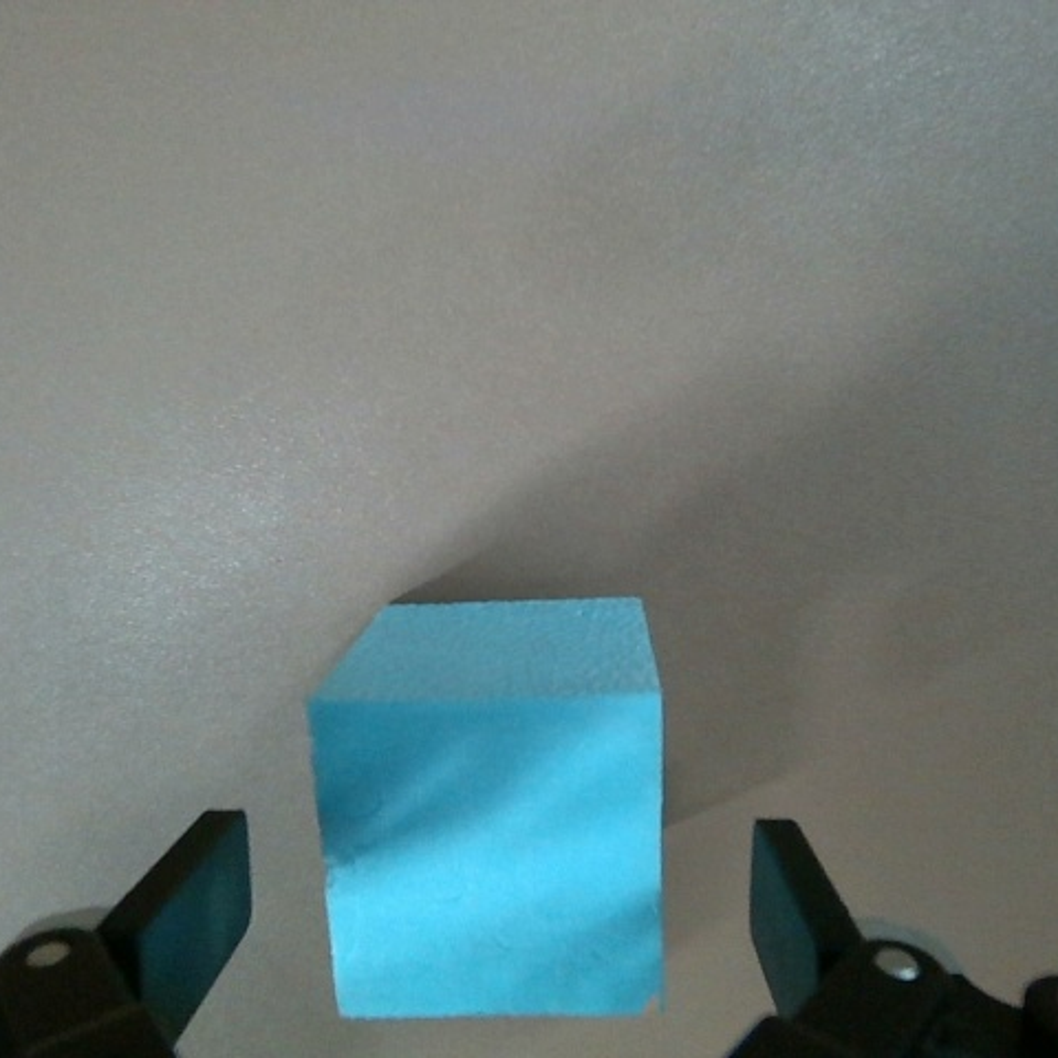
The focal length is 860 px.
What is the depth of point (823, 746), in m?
0.200
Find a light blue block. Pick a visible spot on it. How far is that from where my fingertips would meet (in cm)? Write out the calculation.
Where the fingertips would meet: pixel (502, 861), depth ≈ 16.4 cm
Light blue block: pixel (488, 732), depth ≈ 14.0 cm
Ahead = object depth − fingertip depth = 14.0 − 16.4 = -2.4 cm
Right of the fingertips ≈ -0.1 cm
Down from the fingertips ≈ -3.0 cm
Total distance = √(ahead² + right² + down²) = √((-2.4)² + (-0.1)² + (-3.0)²) = 3.8 cm
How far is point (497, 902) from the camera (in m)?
0.147
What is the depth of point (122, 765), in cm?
20.8
